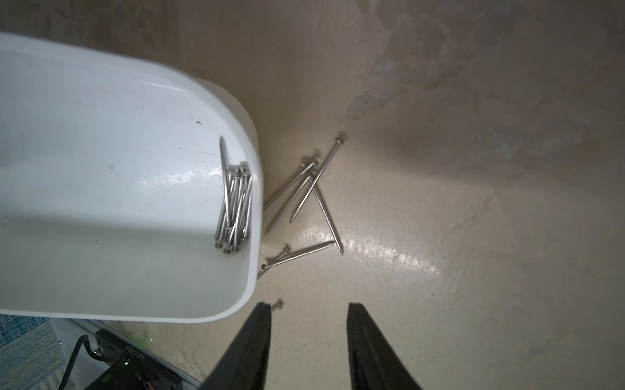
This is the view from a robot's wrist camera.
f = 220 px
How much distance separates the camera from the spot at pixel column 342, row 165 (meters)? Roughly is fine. Depth: 0.16 m.
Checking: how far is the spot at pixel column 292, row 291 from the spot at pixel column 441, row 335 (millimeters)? Close to 124 mm.
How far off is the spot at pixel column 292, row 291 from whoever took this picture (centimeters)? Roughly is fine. I'd say 21 cm.
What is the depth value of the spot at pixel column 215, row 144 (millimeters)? The spot at pixel column 215, row 144 sits about 179 mm away.
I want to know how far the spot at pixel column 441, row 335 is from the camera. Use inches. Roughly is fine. I'd estimate 7 in.
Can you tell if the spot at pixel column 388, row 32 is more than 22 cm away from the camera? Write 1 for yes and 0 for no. 0
